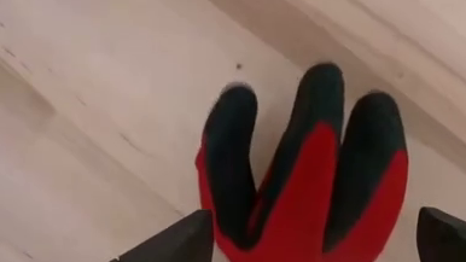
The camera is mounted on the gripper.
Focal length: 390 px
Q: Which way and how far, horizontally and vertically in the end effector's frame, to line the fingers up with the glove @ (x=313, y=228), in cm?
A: 0.3 right; 2.8 down
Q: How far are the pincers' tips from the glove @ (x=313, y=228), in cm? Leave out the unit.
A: 5.3
